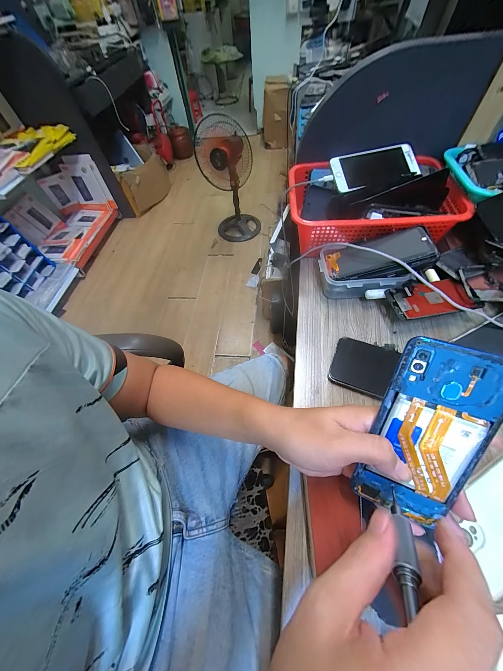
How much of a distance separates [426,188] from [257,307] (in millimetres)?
981

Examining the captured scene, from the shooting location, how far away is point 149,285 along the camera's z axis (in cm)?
160.3

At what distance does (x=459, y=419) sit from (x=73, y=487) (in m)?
0.344

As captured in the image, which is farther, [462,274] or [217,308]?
[217,308]

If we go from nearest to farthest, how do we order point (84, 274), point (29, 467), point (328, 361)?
point (29, 467), point (328, 361), point (84, 274)

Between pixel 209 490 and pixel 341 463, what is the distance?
0.319m

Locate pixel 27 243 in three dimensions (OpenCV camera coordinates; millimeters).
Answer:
(-1367, -561, 1400)

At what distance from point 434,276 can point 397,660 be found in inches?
18.26

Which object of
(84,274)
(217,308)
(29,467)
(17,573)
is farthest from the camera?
(84,274)

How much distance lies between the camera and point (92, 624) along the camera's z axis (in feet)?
0.741

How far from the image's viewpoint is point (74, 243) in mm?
1642

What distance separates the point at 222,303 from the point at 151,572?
4.048ft

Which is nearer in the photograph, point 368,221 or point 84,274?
point 368,221

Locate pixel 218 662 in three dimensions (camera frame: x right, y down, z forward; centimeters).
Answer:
(-4.4, 43.4, 30.5)

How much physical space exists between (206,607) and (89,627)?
0.599 ft

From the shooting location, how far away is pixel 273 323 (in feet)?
4.224

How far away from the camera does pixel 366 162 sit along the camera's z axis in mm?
442

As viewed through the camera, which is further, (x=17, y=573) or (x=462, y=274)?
(x=462, y=274)

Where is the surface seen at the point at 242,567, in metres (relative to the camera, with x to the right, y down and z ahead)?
(-0.015, 0.381, 0.376)

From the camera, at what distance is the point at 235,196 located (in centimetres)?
154.2

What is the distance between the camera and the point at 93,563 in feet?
0.709

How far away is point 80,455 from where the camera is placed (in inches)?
9.39

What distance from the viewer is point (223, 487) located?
43.1 cm
